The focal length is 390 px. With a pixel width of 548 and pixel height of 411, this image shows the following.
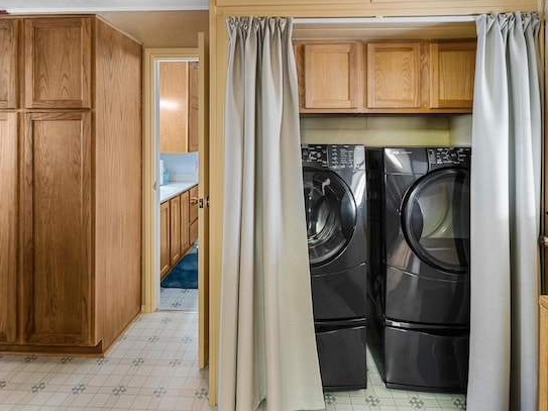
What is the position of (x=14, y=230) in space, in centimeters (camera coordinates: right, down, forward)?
(-165, 16, 248)

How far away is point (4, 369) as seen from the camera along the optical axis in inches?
96.4

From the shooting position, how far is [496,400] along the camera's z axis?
185 centimetres

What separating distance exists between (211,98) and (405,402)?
1934 mm

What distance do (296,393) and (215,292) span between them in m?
0.66

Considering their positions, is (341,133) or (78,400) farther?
(341,133)

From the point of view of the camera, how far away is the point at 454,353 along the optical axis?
216 cm

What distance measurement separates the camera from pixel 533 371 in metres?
1.79

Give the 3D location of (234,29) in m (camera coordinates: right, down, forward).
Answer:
(-0.19, -0.86, 1.92)

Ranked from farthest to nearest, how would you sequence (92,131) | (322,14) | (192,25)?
(192,25)
(92,131)
(322,14)

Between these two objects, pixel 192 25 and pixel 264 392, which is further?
pixel 192 25

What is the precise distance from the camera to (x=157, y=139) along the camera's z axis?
3.32 metres

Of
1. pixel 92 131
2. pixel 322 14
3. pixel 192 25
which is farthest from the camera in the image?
pixel 192 25

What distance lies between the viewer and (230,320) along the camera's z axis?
1.90 meters

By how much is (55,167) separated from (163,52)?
1.36 metres

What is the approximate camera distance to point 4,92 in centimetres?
245

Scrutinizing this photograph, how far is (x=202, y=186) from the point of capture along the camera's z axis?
218 cm

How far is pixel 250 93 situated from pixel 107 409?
179 cm

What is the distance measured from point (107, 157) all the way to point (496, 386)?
102 inches

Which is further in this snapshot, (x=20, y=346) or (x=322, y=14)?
(x=20, y=346)

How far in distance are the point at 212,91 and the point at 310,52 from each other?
65 cm

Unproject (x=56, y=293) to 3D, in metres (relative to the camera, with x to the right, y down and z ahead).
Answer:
(-1.40, 0.57, 2.51)

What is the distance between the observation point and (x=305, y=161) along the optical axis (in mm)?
2127
